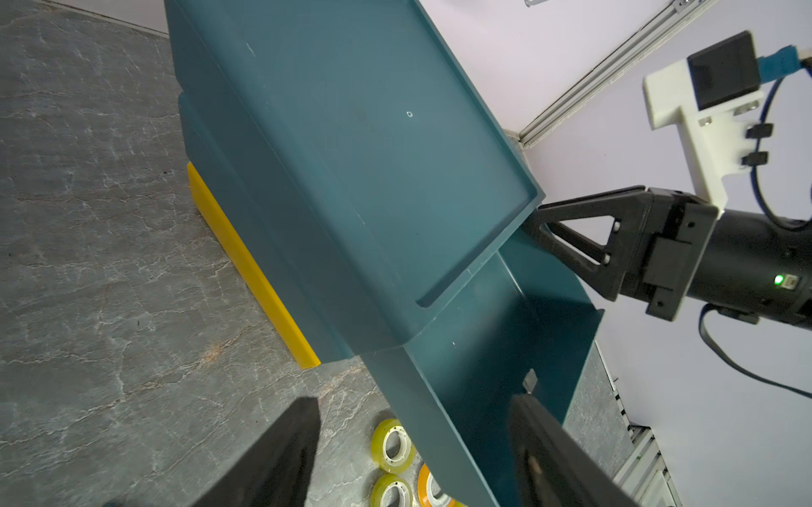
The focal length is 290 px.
From the end effector fingertips to the yellow strip seen at (251, 272) it is 8.7 in.
